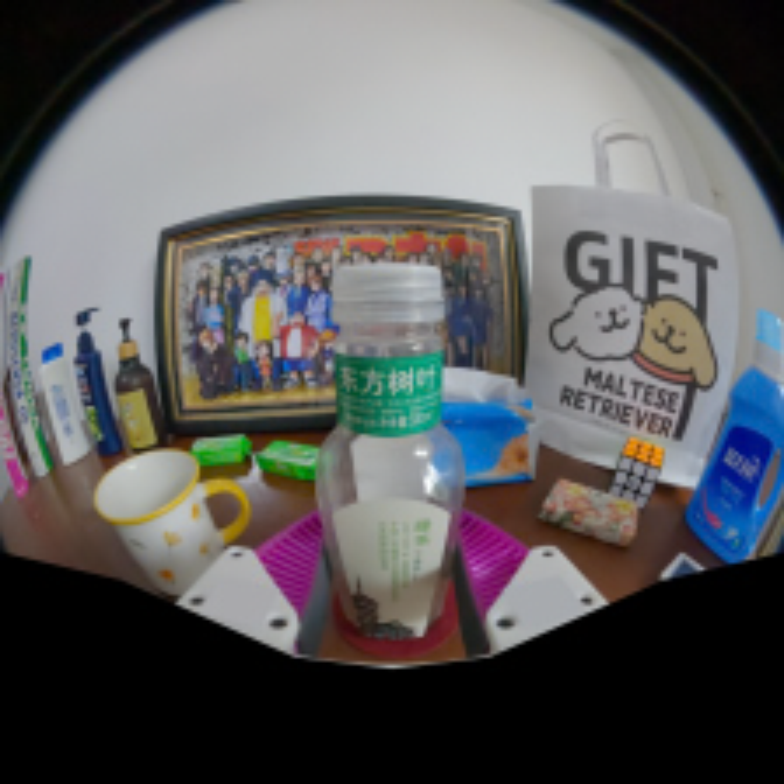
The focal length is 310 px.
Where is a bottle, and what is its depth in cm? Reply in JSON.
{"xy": [390, 477], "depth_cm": 9.4}
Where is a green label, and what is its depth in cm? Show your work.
Location: (376, 397)
Opposite edges: (337, 395), (439, 395)
Size in the image = 439 - 337 = 102 px
True size ~ 3.4 cm
Depth = focal length * true size / size in the image = 310 * 3.4 / 102 = 10.3 cm
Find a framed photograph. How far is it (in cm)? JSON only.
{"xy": [246, 334], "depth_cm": 40.5}
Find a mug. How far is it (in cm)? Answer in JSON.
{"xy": [152, 498], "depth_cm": 18.2}
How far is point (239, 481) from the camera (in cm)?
31.3
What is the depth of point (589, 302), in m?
0.294
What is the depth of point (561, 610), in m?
0.056
